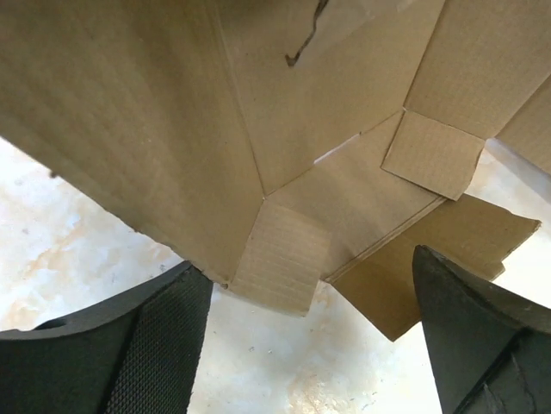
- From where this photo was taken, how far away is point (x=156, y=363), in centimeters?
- Somewhere near 9.8 cm.
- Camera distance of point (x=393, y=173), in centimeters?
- About 18.8 cm from the camera.
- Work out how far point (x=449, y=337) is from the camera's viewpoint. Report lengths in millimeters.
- Maybe 105 mm.
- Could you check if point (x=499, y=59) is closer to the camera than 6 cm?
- Nope.
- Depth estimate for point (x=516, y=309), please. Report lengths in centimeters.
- The camera is 8.0 cm from point (x=516, y=309).
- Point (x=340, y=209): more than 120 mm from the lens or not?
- Yep.
